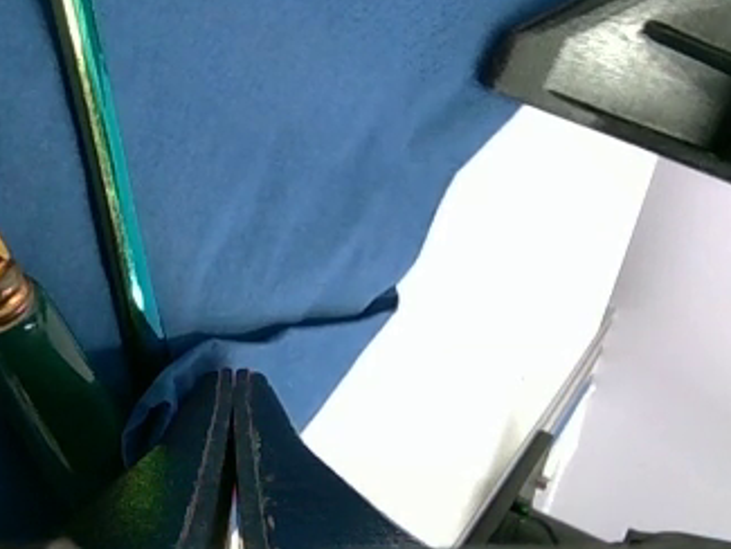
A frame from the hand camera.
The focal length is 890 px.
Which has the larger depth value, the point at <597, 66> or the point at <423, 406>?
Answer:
the point at <423, 406>
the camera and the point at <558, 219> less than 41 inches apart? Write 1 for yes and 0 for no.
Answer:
1
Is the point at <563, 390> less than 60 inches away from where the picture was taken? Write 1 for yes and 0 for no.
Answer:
1
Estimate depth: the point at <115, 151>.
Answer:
4.2 inches
